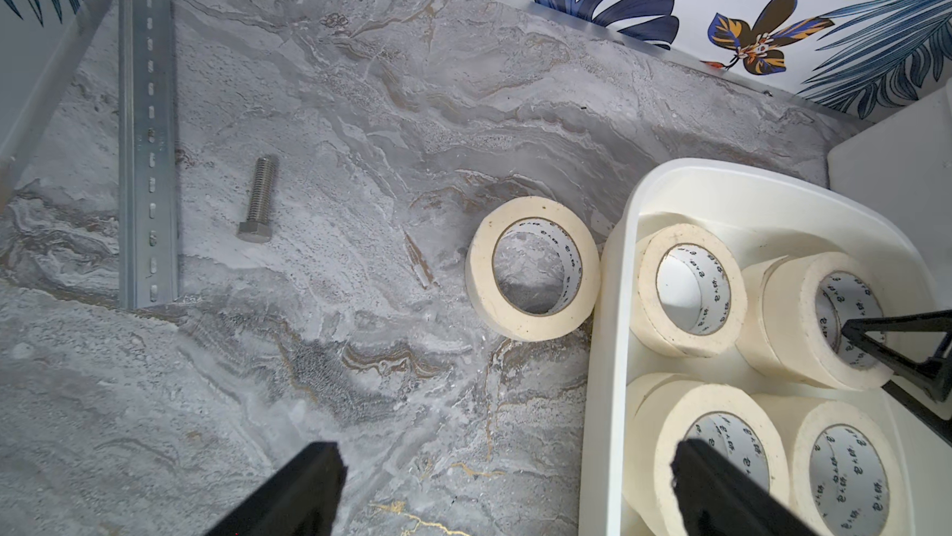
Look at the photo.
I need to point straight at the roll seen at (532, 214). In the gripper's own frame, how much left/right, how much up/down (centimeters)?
Go 2.1 centimeters to the right and 2.3 centimeters down.
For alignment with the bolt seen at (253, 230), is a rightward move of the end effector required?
no
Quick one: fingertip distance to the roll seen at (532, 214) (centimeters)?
Roughly 23.7 centimeters.
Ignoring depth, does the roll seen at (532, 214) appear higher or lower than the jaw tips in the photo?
The roll seen at (532, 214) is higher in the photo.
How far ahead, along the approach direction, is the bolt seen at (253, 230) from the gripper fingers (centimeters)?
19.0 centimeters in the pointing direction.
